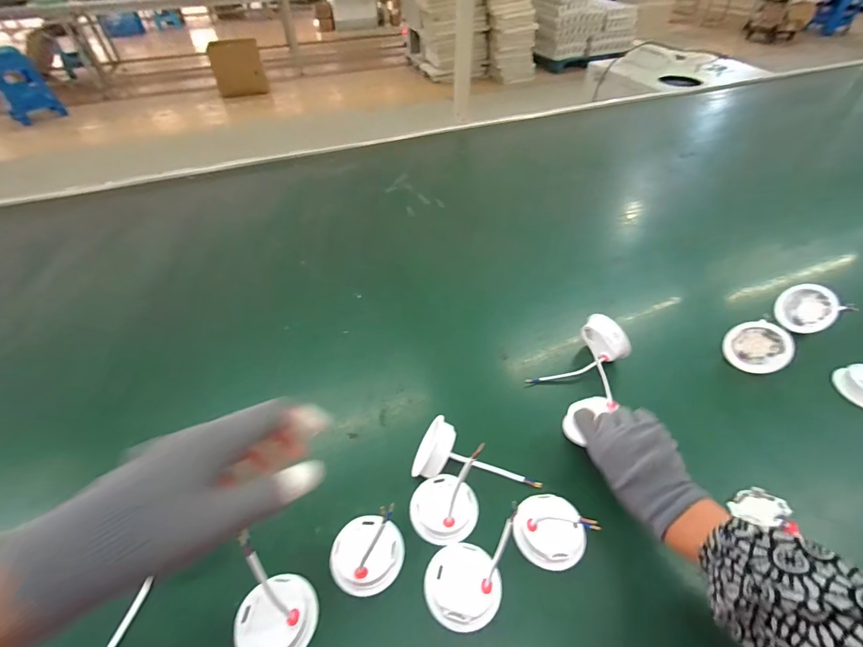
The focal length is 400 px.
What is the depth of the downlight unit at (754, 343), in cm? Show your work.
Edges: (721, 346), (795, 346)
Real size ~ 10.6 cm
Apparent size = 795 - 721 = 74 px
Distance = focal length * real size / apparent size = 400 * 10.6 / 74 = 57.3 cm
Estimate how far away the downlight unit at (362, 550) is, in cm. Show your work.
Edges: (365, 515), (365, 598)
Real size ~ 8.4 cm
Apparent size = 598 - 515 = 83 px
Distance = focal length * real size / apparent size = 400 * 8.4 / 83 = 40.5 cm
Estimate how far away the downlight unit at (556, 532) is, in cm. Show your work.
Edges: (517, 506), (583, 555)
Real size ~ 8.6 cm
Apparent size = sqrt((583 - 517)**2 + (555 - 506)**2) = 82 px
Distance = focal length * real size / apparent size = 400 * 8.6 / 82 = 42.0 cm
